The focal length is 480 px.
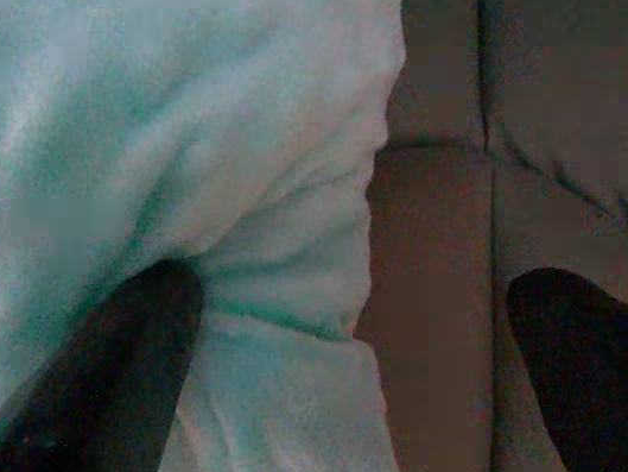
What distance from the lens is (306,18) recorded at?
0.090 meters

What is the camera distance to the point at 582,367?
0.076m

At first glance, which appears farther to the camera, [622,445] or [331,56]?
[331,56]

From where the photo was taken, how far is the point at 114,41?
7.8cm

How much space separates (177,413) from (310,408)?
0.093 ft

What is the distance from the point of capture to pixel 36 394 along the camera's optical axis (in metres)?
0.062

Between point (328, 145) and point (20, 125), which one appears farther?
point (328, 145)

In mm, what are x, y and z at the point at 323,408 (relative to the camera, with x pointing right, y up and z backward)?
(2, -36, -99)

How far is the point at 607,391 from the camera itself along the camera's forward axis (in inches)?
2.73

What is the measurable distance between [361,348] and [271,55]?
0.067 metres

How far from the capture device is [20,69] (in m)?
0.077

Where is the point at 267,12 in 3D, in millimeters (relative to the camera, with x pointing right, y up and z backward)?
(-8, 40, -86)

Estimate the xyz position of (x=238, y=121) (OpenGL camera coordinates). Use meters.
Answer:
(-0.014, 0.020, -0.085)

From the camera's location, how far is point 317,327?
108 mm

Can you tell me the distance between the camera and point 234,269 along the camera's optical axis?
104mm

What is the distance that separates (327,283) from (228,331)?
0.025 meters

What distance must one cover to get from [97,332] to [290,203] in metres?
0.050

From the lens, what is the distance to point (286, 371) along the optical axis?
10.0 cm

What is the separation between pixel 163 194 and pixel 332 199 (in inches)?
1.65

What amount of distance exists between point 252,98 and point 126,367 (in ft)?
0.163
